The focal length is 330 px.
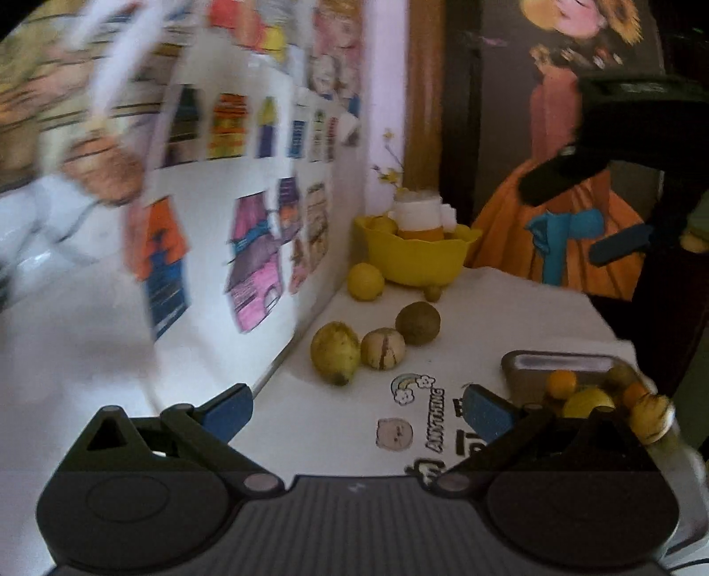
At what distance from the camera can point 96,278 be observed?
12.2 cm

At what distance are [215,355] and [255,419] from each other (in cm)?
8.2

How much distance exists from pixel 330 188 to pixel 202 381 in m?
0.302

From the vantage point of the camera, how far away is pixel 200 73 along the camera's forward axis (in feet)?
0.467

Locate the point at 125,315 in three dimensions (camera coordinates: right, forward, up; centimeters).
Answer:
(-12.4, 14.4, -0.5)

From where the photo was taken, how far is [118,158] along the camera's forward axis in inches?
4.61

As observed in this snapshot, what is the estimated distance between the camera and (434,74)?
515 mm

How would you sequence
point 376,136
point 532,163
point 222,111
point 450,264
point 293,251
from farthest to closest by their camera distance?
point 532,163 > point 376,136 > point 450,264 > point 293,251 > point 222,111

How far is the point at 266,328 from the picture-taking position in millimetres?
290

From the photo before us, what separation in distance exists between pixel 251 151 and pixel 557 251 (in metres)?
0.866

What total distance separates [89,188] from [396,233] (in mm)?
495

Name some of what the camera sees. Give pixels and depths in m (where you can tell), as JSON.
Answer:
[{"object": "metal tray", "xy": [559, 362]}, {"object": "yellow lemon", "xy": [364, 282], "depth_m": 0.488}, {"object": "yellow bowl", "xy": [419, 258], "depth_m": 0.496}, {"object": "white table", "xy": [501, 310], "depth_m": 0.498}]

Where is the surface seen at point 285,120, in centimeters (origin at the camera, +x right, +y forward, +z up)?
(-6.4, 25.2, 16.5)

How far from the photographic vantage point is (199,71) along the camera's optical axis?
0.462 feet

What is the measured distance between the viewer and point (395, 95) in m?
0.559

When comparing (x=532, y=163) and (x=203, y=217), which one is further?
(x=532, y=163)

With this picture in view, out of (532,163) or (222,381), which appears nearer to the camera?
(222,381)

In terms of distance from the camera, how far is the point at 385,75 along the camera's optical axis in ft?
1.788
